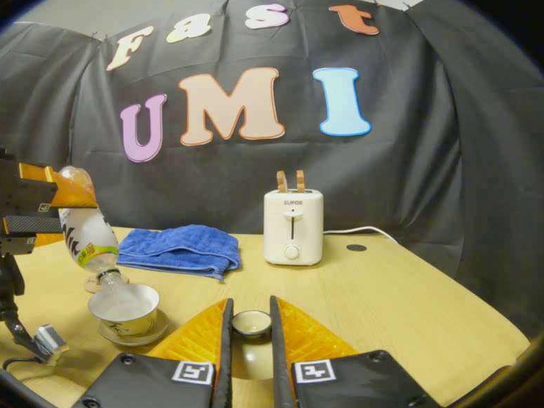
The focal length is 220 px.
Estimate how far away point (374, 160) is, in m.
0.61
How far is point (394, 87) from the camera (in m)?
0.53
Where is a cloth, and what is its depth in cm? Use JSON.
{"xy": [192, 249], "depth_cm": 47.6}
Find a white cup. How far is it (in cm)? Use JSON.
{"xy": [121, 305], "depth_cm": 20.1}
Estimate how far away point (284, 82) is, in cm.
69.0
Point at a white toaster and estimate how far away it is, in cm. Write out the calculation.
Pixel: (295, 209)
Opposite edges: (263, 227), (322, 227)
Apparent size = 322 - 263 = 59 px
True size ≈ 12.8 cm
Depth = focal length * true size / apparent size = 220 * 12.8 / 59 = 47.7 cm
